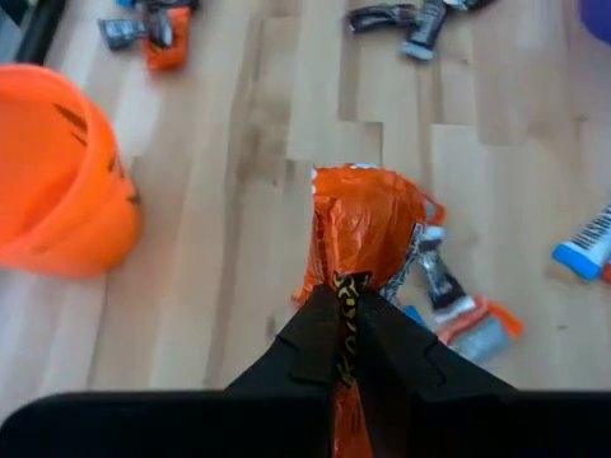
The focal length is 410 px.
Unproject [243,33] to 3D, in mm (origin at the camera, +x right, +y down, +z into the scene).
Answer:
(-65, -206, 435)

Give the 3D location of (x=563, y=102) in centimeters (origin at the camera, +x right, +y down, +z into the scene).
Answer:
(24.0, -11.8, 38.1)

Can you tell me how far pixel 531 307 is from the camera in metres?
0.319

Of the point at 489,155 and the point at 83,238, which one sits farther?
the point at 489,155

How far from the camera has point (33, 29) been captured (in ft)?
1.437

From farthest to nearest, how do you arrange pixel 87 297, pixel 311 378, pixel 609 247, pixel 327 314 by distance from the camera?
pixel 87 297 → pixel 609 247 → pixel 327 314 → pixel 311 378

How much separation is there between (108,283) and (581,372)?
380 mm

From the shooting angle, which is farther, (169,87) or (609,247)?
(169,87)

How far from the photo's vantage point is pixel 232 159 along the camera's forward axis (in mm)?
384

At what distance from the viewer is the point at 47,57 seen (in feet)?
1.448

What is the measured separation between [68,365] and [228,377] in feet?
0.433

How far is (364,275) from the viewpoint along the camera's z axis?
0.319 ft

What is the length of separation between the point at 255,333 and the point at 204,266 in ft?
0.238

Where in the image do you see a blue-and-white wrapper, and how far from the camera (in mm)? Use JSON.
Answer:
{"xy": [600, 235], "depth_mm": 319}

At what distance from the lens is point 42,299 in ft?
1.146

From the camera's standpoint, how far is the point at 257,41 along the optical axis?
43.0 centimetres

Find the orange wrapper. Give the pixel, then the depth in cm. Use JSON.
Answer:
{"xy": [355, 242], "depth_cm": 9.7}

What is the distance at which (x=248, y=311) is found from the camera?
33.4 centimetres

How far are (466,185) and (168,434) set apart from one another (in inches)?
14.25
